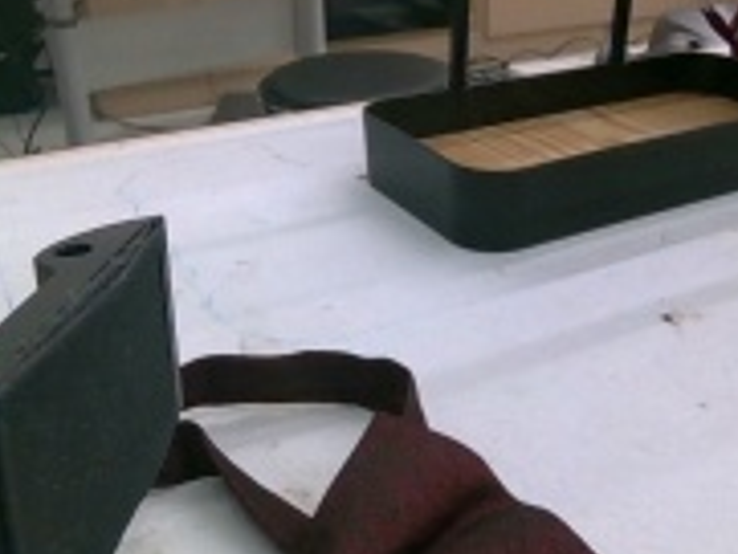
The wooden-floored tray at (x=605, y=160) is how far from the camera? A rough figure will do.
It's roughly 12 in from the lens.
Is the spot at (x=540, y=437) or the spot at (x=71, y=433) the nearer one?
The spot at (x=71, y=433) sits closer.
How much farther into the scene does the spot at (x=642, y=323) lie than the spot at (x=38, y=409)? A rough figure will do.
Estimated 7 in.
